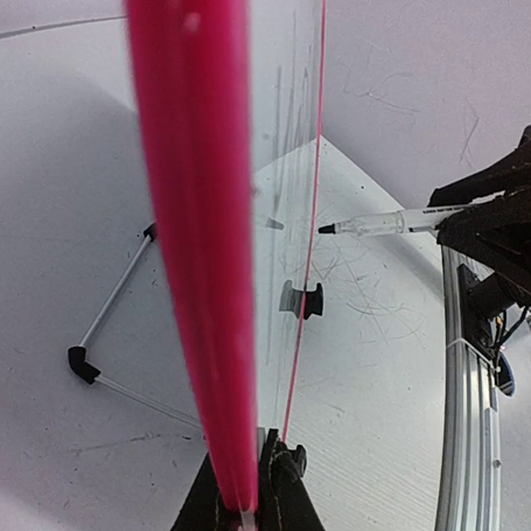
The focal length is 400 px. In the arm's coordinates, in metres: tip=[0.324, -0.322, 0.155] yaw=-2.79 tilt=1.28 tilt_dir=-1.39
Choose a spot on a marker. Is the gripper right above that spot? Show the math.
Marker: pixel (404, 221)
Spot straight below the gripper: (115, 509)
Offset right in the image ≈ 0.050 m
Offset up in the image ≈ 0.086 m
Image right, in the arm's axes = (cos(yaw), sin(yaw)) = (cos(-2.79), sin(-2.79)) = (-0.939, -0.344)
Image up, in the arm's axes = (-sin(yaw), cos(yaw)) = (0.344, -0.939)
Move = offset right * image right + offset up * image up = 0.050 * (-0.939, -0.344) + 0.086 * (0.344, -0.939) = (-0.017, -0.098) m
Goal = tip + move = (0.324, -0.322) + (-0.017, -0.098) = (0.307, -0.420) m
Distance to move = sqrt((-0.017)^2 + (-0.098)^2) = 0.099 m
Lined up (within 0.02 m)? 0.099 >= 0.02, so no
